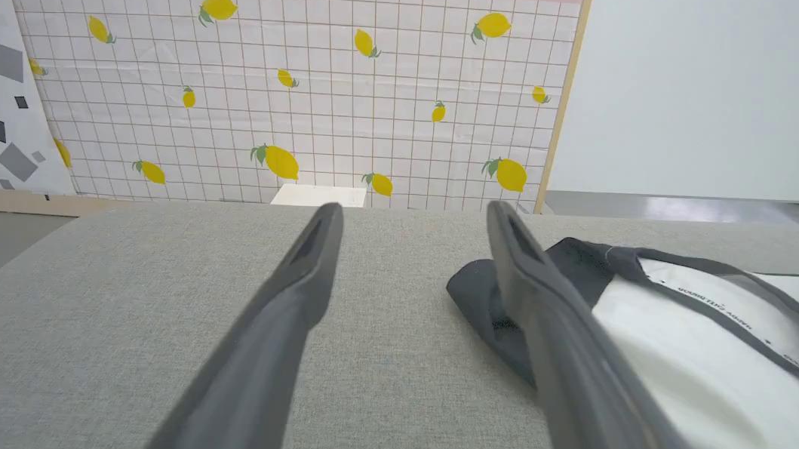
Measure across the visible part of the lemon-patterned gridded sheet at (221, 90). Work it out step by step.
True size ≈ 124.4 cm
Edges: (38, 84), (557, 102)
Size in pixels = √((557 − 38)² + (102 − 84)²) = 519 px
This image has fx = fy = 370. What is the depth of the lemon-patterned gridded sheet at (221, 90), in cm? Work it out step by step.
Distance = focal length × true size ÷ size in pixels = 370 × 124.4 ÷ 519 = 88.7 cm
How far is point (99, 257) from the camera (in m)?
0.351
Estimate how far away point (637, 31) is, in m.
0.984
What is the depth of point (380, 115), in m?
0.904
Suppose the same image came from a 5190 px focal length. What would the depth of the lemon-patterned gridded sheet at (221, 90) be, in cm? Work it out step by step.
Distance = focal length × true size ÷ size in pixels = 5190 × 124.4 ÷ 519 = 1244.0 cm
